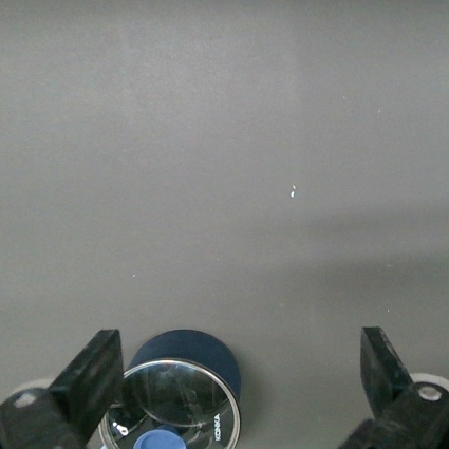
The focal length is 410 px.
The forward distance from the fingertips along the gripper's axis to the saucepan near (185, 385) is 0.320 metres.
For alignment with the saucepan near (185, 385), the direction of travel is left.
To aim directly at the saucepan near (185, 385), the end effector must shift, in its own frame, down.
